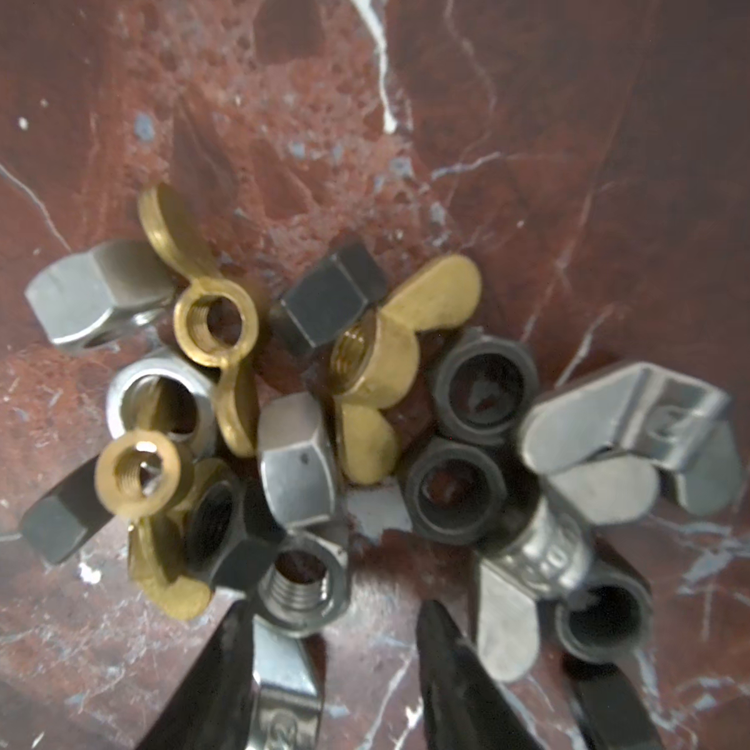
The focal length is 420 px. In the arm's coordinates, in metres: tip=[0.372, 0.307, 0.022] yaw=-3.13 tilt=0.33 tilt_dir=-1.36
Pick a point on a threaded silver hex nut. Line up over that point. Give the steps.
Threaded silver hex nut: at (302, 584)
Where the gripper would land: (338, 615)
Error right in the picture ~ -0.009 m
Error up in the picture ~ 0.002 m
Picture right, in the arm's axes = (cos(yaw), sin(yaw)) = (cos(-3.13), sin(-3.13)) = (-1.000, -0.012)
Picture up, in the arm's axes = (-sin(yaw), cos(yaw)) = (0.012, -1.000)
Move = error right * picture right + error up * picture up = -0.009 * (-1.000, -0.012) + 0.002 * (0.012, -1.000) = (0.009, -0.002) m
New position = tip + move = (0.372, 0.307) + (0.009, -0.002) = (0.381, 0.305) m
Distance to move = sqrt(0.009**2 + (-0.002)**2) = 0.009 m
Lined up before the move (within 0.02 m)? 0.009 < 0.02, so yes
